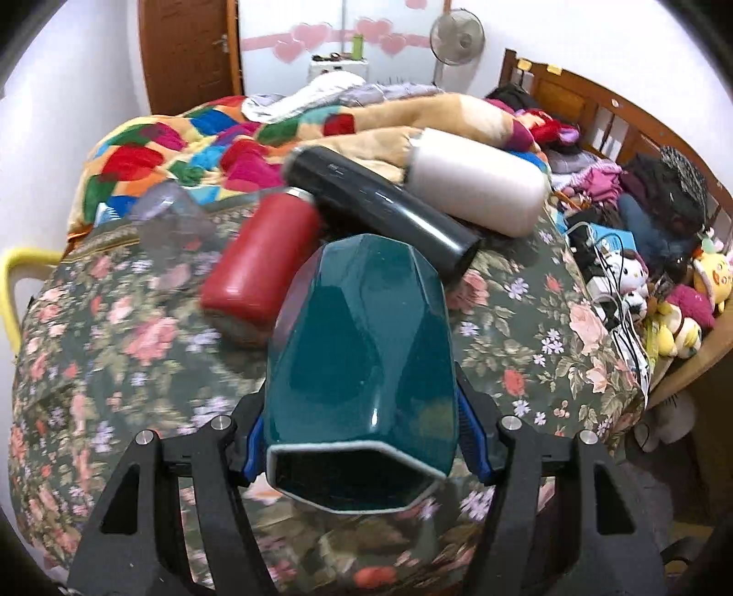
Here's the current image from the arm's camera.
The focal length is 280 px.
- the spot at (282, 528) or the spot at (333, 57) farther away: the spot at (333, 57)
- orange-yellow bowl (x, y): not in frame
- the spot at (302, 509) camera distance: 127 millimetres
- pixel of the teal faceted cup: (362, 362)
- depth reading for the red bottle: 166 millimetres
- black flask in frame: yes
